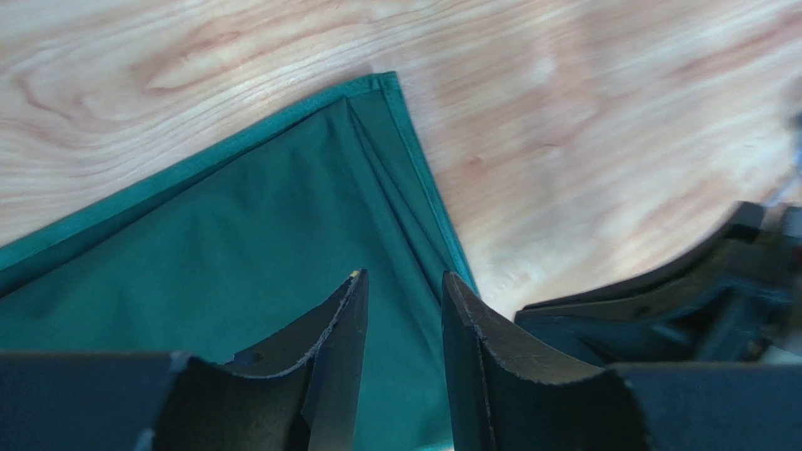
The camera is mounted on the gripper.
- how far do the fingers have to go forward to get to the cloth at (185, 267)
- approximately 3.5 cm
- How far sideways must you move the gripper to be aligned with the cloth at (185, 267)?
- left: 11.2 cm
